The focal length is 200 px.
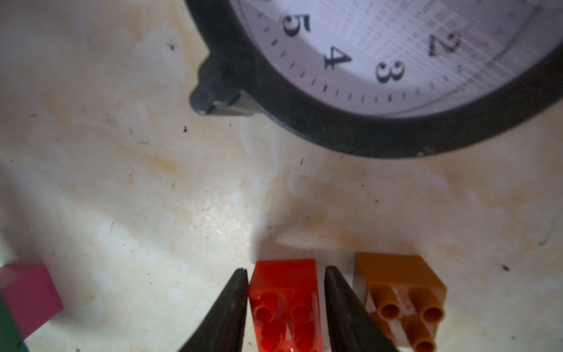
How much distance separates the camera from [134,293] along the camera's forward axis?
0.121 metres

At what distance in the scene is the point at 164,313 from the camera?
122 mm

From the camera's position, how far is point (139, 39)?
8.7 centimetres

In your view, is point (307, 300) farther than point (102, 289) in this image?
No

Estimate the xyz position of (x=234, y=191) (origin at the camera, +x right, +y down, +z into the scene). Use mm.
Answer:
(-24, 9, 100)

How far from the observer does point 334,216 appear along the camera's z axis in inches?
3.85

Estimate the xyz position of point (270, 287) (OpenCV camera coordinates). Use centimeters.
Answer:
(-0.5, 4.6, 8.6)

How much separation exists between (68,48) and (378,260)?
0.565 ft

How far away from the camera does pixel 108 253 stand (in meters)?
0.116

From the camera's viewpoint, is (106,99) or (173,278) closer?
(106,99)

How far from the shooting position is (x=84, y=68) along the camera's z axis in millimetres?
92

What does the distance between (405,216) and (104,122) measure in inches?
6.02

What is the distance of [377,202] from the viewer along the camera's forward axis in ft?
0.309

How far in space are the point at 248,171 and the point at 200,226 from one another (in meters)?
0.040

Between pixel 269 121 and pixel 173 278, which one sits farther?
pixel 173 278

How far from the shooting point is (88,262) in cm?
11.9

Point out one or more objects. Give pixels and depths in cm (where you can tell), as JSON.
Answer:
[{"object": "red brick", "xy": [286, 304], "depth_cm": 8.7}, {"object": "black clock", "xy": [380, 91]}, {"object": "orange brick", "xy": [399, 283], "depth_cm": 8.2}]

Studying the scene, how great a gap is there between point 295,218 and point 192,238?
0.058 meters
